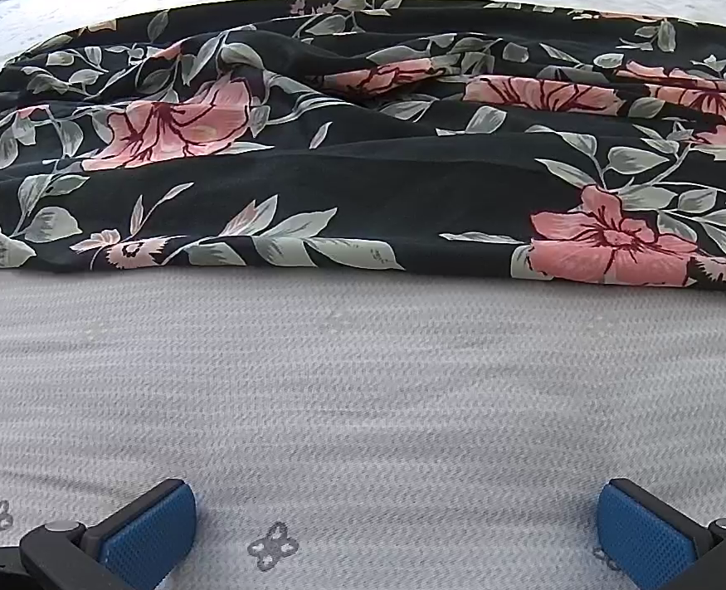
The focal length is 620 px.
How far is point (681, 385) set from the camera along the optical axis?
16.9 centimetres

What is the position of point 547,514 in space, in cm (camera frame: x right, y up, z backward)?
(4.5, -5.4, -14.2)

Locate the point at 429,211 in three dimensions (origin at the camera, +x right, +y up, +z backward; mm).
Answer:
(25, 32, -238)

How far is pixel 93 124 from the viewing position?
337mm

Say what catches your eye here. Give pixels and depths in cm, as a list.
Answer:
- grey bed [386,397]: 17.4 cm

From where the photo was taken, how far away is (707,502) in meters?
0.139

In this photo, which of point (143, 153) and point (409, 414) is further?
point (143, 153)

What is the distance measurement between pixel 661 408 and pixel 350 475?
3.59 inches

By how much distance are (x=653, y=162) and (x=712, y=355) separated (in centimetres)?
11.1

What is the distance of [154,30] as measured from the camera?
1.610 ft

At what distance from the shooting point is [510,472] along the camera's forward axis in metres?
0.152

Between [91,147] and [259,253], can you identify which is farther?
[91,147]

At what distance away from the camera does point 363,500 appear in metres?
0.150

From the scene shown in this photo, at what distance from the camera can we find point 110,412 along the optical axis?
177mm

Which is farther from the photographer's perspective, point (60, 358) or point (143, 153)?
point (143, 153)

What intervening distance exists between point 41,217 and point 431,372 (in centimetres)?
19.7

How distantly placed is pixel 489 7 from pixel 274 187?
0.987 feet

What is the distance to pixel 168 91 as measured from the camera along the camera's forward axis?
36.1 centimetres
